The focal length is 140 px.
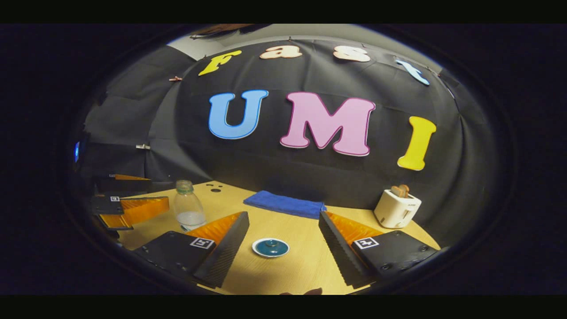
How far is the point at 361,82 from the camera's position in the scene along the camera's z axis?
0.367m

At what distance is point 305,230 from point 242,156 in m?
0.461

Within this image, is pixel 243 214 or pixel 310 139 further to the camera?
pixel 310 139

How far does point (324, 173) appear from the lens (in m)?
0.549

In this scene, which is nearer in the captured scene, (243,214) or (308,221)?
(243,214)

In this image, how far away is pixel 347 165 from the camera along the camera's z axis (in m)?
0.513

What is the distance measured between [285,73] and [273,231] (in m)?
0.726

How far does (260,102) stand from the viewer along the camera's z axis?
511 millimetres

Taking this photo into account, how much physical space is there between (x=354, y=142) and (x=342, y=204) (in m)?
0.331

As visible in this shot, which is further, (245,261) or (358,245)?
(245,261)

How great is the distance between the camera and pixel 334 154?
51.2 centimetres

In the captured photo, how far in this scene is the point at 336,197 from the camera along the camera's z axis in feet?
1.873

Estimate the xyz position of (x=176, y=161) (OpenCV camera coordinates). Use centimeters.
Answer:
(-63.7, -5.6, 59.3)

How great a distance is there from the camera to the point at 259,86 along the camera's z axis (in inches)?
19.25

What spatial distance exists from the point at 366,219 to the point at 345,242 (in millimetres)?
571

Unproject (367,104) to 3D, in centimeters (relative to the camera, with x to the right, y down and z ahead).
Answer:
(35.1, -31.0, 40.2)

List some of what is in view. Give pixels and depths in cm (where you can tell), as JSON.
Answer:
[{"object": "white toaster", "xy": [397, 207]}, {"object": "teacup lid", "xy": [270, 247], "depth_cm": 27.9}]

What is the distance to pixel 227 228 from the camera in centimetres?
10.0
